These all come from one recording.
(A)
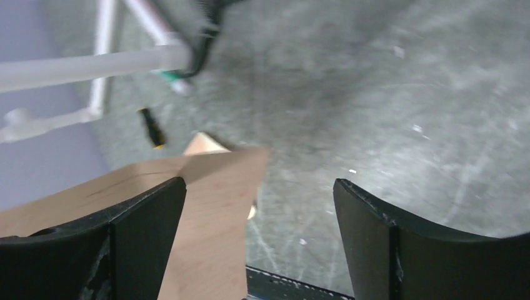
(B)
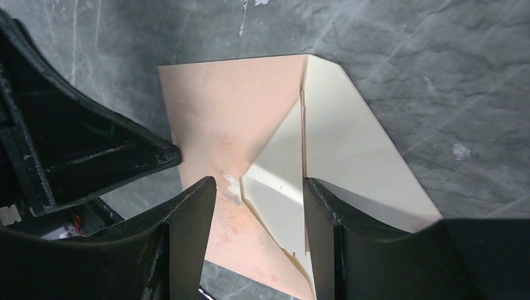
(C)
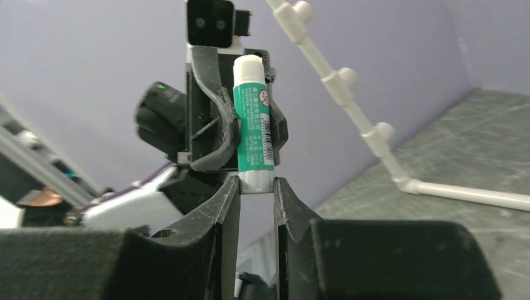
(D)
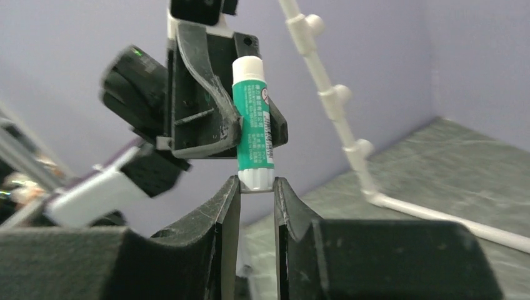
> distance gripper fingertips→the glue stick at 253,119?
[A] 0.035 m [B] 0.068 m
A
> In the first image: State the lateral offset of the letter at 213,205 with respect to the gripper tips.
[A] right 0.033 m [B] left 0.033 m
B
